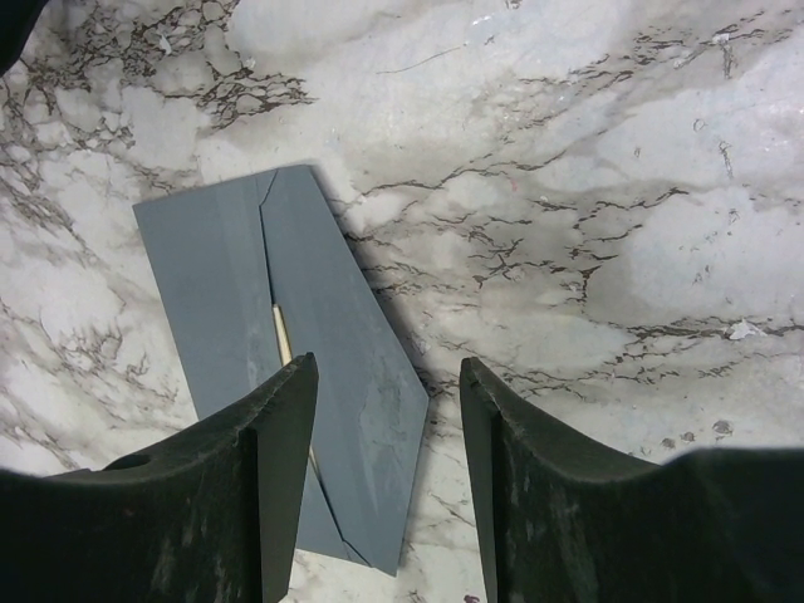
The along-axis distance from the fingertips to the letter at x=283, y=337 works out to 3 in.
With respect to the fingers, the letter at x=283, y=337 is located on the left.
